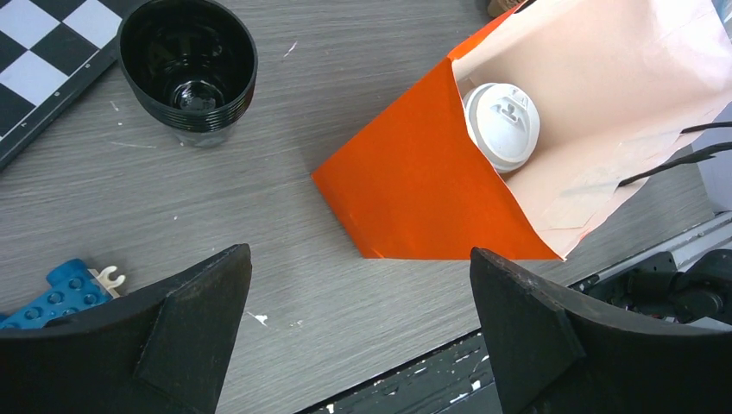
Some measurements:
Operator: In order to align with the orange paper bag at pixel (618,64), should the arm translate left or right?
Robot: right
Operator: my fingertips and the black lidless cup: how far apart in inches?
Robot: 10 inches
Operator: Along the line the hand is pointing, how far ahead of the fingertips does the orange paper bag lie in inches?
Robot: 8 inches
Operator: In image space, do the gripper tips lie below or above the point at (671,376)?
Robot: above
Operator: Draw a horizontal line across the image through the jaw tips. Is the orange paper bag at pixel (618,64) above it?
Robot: yes
